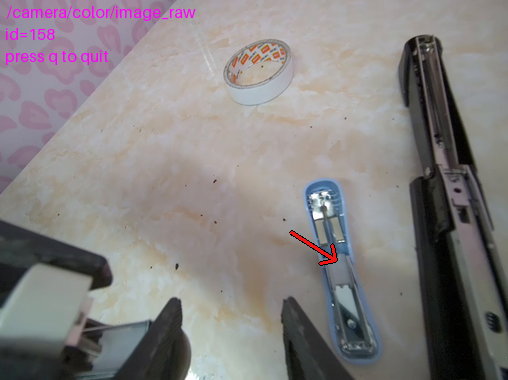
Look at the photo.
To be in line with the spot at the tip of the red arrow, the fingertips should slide eight centimetres to the right.
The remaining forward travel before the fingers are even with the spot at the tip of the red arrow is six centimetres.
